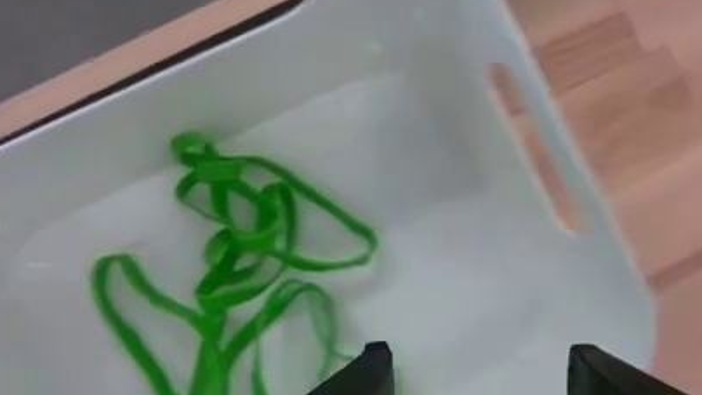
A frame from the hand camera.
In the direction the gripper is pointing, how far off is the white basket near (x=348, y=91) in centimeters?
approx. 13.2cm

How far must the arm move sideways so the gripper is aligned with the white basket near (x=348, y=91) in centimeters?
4.3cm to the left

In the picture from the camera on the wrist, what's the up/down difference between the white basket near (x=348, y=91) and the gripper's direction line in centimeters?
4.6cm up

